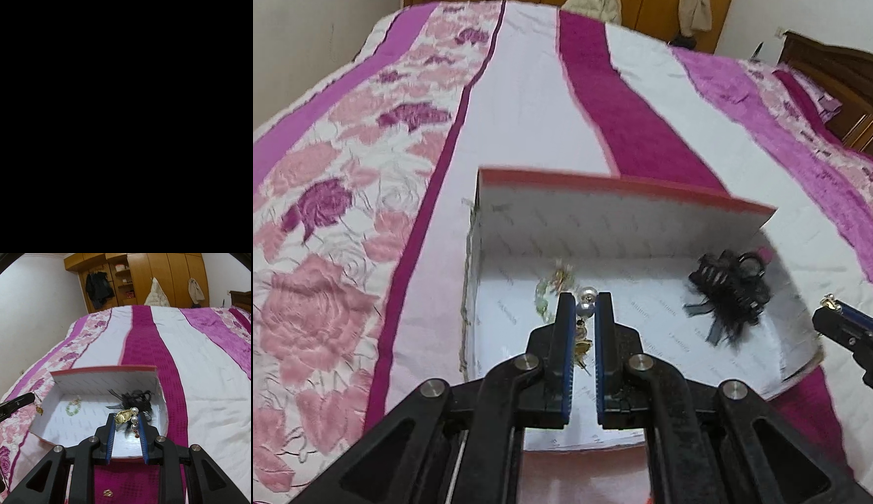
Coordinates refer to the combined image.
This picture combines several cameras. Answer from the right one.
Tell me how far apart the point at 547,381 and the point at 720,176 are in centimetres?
45.2

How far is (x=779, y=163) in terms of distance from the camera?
0.530 metres

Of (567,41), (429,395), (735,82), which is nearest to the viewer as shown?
(429,395)

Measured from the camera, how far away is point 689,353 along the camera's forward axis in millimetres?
216

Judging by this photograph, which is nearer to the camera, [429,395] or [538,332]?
[429,395]

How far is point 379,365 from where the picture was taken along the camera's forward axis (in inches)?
6.69

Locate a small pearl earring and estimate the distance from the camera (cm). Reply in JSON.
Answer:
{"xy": [587, 301], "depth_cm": 12.2}

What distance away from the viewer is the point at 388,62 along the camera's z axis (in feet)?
1.861

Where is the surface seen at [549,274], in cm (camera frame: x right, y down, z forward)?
(-1.1, 1.8, 24.6)

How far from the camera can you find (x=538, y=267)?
9.84 inches

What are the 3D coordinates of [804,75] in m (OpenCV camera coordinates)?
(1.345, -0.967, 1.058)

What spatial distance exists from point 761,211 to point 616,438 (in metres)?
0.230

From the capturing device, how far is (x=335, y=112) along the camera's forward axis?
0.372 m

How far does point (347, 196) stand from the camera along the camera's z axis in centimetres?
24.5

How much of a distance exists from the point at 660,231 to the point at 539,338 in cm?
18.9

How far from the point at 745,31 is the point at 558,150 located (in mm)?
2478

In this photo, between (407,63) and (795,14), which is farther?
(795,14)

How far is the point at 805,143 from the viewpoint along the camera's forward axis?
76.5cm
